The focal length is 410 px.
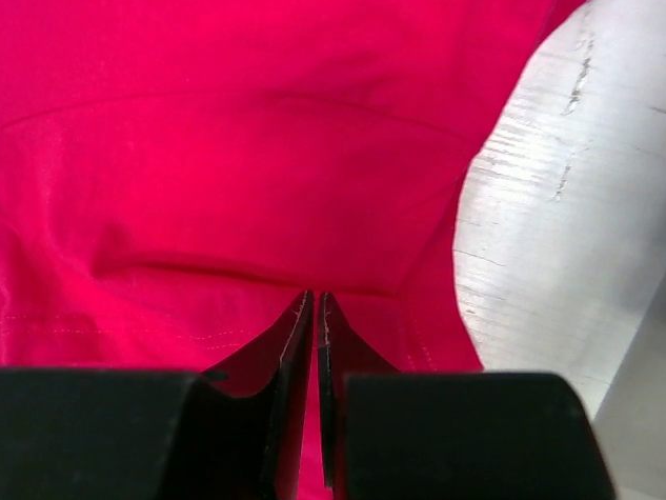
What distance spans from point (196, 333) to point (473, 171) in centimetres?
13.5

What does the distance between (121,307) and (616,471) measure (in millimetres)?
234

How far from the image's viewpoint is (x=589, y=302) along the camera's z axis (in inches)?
6.43

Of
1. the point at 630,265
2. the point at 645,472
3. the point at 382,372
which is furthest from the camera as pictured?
the point at 645,472

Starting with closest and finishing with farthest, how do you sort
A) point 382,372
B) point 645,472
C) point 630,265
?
point 382,372
point 630,265
point 645,472

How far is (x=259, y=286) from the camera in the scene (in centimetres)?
17.6

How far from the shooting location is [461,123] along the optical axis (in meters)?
0.15

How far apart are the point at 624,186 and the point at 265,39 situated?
0.468ft

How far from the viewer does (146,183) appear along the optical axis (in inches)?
6.81

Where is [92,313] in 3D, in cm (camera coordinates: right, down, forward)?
(-11.2, 2.9, 18.9)

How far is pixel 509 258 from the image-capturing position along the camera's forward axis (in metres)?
0.16

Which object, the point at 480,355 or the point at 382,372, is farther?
the point at 480,355

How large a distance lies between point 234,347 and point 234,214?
0.06 metres

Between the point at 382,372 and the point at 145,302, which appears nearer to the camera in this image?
the point at 382,372

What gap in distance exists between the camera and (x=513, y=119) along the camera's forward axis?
0.492 feet

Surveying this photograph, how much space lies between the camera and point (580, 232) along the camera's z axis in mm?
157

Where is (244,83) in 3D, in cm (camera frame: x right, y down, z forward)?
(-3.4, -6.3, 15.7)

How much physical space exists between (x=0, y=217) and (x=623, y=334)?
0.27 meters

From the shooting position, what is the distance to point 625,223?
154 mm

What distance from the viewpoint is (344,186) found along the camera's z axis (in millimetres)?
163

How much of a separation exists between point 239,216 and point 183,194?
0.083 ft

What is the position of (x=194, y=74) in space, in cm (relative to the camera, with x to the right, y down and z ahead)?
(-5.4, -6.8, 15.9)
